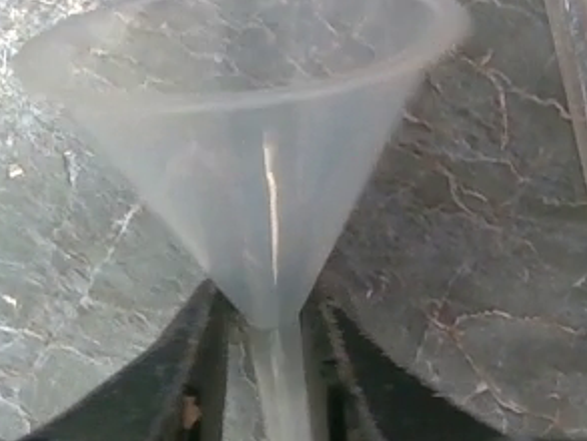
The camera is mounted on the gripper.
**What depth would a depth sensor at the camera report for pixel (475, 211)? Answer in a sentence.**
I'd estimate 0.15 meters.

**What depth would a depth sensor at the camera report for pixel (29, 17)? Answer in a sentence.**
I'd estimate 0.14 meters.

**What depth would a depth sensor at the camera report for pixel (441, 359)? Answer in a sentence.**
I'd estimate 0.16 meters.

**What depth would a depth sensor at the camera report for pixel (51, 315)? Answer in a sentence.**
I'd estimate 0.15 meters.

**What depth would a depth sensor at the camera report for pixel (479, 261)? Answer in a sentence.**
I'd estimate 0.15 meters.

